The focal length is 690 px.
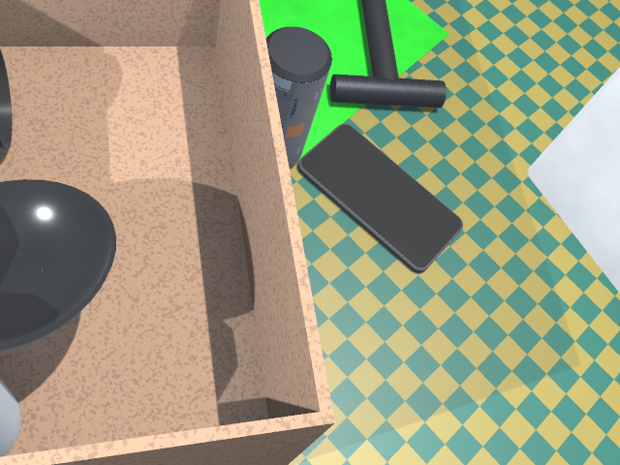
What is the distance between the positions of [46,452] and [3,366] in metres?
0.198

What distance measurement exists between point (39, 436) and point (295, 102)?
0.304 metres

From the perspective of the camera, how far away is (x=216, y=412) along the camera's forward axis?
0.515 meters

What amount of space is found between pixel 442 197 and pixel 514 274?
97 mm

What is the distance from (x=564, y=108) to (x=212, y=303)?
42.9cm

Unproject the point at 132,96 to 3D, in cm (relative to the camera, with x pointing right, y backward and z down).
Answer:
(-16.0, -62.3, -12.2)

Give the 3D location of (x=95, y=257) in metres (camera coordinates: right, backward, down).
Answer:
(-0.144, -0.464, 0.017)

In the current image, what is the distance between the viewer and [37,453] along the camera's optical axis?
327 mm

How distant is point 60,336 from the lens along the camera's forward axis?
0.518 meters

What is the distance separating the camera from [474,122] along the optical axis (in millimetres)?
692

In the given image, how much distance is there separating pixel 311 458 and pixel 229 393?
0.258 ft

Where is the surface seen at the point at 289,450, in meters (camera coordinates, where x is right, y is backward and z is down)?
(-0.013, -0.428, 0.135)

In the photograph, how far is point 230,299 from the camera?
556 millimetres

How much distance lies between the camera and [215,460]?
41.0 centimetres

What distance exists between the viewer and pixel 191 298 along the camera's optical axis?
1.806ft

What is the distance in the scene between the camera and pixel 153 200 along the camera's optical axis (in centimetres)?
58.2

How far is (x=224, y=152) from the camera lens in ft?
2.021
